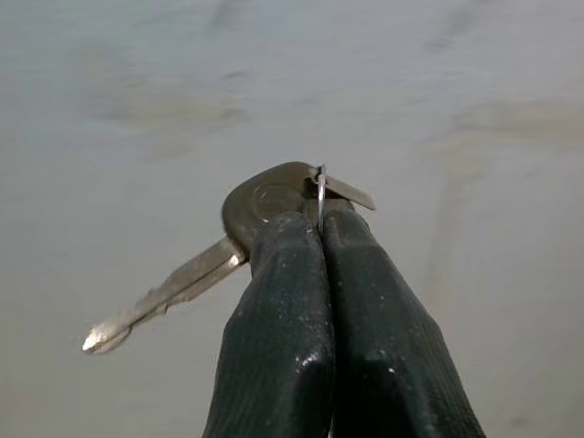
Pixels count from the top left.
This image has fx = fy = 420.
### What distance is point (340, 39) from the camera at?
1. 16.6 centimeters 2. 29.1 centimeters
2.

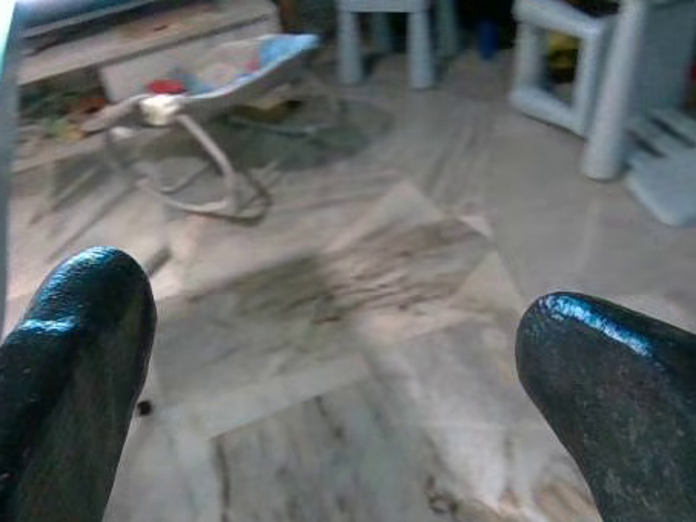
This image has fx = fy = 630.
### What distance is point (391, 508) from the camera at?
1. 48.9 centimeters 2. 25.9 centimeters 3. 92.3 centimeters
3.

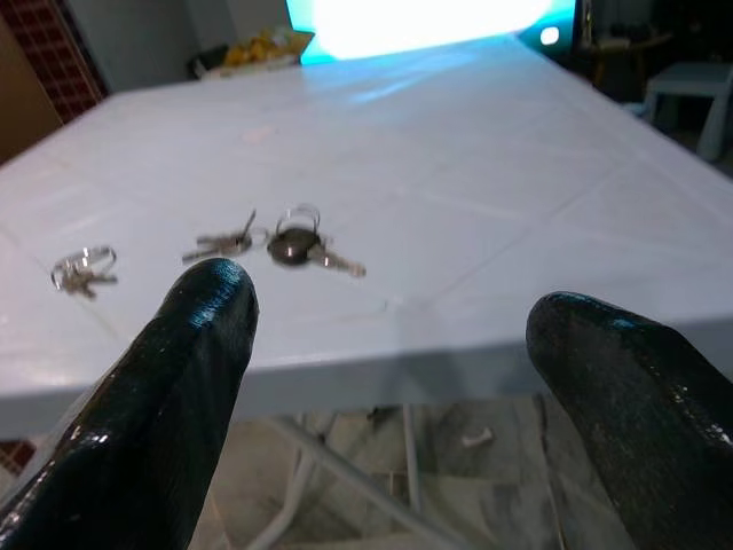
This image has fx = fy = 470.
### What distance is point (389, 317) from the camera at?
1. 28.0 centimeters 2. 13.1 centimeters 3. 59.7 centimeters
1.

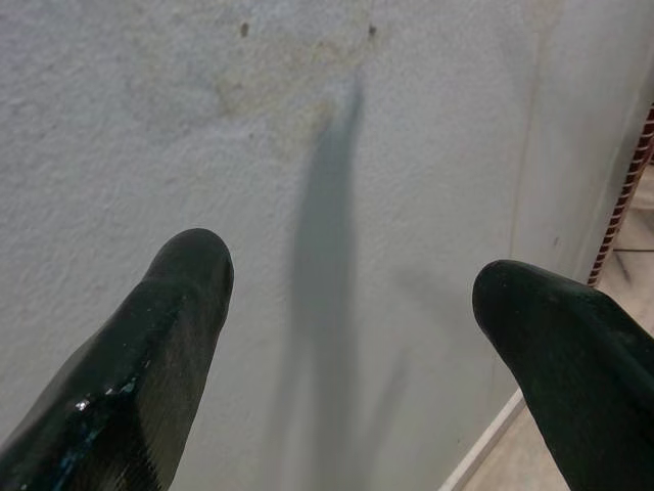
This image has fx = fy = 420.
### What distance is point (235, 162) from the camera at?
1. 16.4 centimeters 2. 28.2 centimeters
1.

